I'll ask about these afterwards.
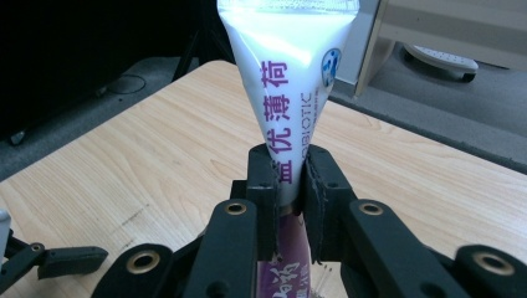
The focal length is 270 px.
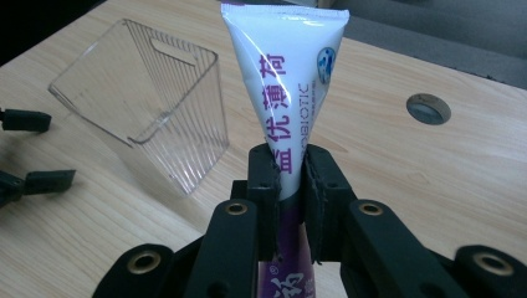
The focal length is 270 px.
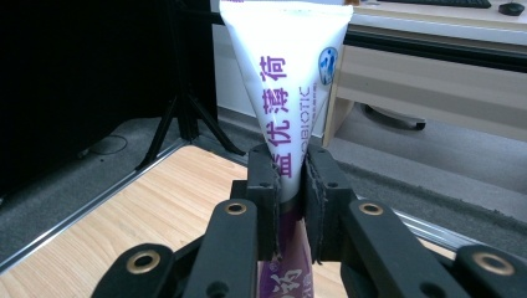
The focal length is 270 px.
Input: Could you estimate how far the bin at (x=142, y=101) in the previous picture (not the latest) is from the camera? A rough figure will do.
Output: Looks like 12 in.
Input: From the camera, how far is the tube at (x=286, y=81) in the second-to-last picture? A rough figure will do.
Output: 3 in.
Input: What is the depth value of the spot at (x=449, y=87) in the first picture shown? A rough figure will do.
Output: Close to 57 in.
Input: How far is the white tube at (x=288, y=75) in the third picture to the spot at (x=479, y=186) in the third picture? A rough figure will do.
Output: roughly 63 in
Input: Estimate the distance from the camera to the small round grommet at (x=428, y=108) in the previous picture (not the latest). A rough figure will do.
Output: It's about 13 in away.
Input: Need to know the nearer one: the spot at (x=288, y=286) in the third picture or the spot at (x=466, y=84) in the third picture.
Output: The spot at (x=288, y=286) in the third picture is in front.
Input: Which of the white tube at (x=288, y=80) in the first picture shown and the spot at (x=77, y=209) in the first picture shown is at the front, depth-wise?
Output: The white tube at (x=288, y=80) in the first picture shown is closer to the camera.
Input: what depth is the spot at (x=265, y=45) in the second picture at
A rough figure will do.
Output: The depth is 3 in.
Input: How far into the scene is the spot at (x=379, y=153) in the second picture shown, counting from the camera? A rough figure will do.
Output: Looks like 11 in.
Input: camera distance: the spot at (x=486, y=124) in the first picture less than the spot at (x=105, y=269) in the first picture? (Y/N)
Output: N
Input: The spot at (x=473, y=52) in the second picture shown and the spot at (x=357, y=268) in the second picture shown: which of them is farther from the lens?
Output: The spot at (x=473, y=52) in the second picture shown, it's more distant.
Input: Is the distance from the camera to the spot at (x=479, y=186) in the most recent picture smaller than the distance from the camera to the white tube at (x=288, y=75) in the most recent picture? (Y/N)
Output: N
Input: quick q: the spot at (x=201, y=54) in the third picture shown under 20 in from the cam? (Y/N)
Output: N
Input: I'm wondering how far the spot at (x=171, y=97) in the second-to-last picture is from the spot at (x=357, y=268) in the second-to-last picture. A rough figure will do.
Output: That's roughly 11 in.
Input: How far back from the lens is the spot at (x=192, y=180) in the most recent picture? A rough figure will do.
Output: Close to 19 in.
